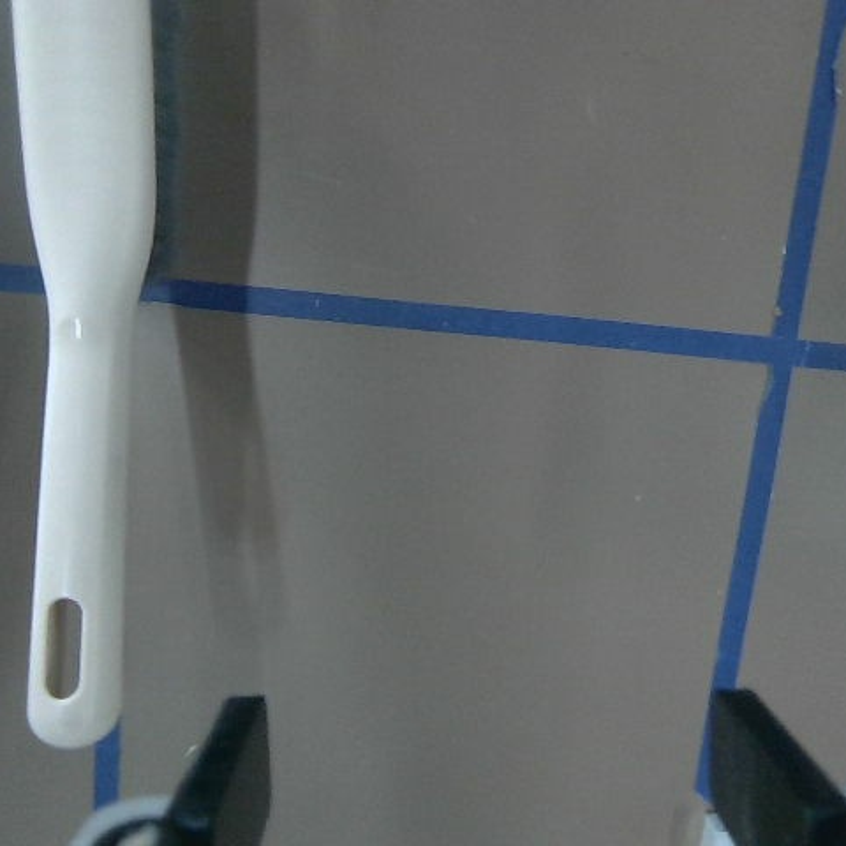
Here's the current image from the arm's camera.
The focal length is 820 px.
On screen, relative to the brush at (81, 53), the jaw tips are lower.
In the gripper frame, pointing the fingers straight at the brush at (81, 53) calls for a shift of 108 mm left and 154 mm up.
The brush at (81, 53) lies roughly 205 mm from the fingertips.
